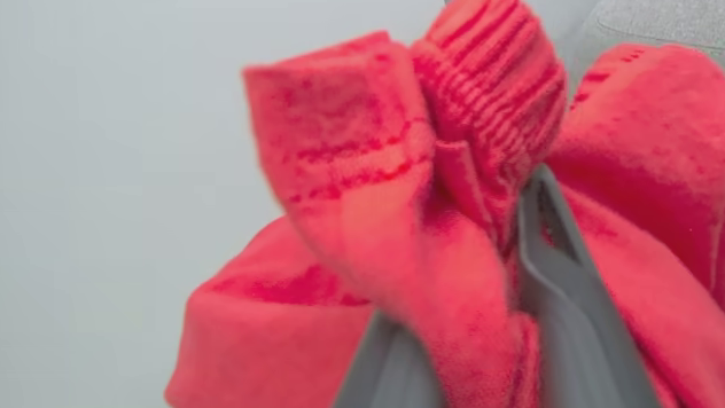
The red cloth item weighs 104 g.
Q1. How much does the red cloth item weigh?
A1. The red cloth item weighs 104 g.

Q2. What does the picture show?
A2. A gripper's grey fingers are holding a bunched-up piece of red fabric with gathered and stitched parts, in front of a pale surface.

Q3. Camera-to-red garment at (464,250) range in inches? Round it. Tell me briefly.
A3. Around 3 inches.

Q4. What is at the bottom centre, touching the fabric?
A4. Those are the grey fingers of a gripper.

Q5. Find the distance between the surface at (570,311) and the camera. Measure in inches. Round it. Answer in a sentence.
A5. It's roughly 3 inches from the lens.

Q6. Compute the norm of the vector from the surface at (688,206) to the surface at (485,32). Measure in inches. Round it. Tell me briefly.
A6. Looks like 2 inches.

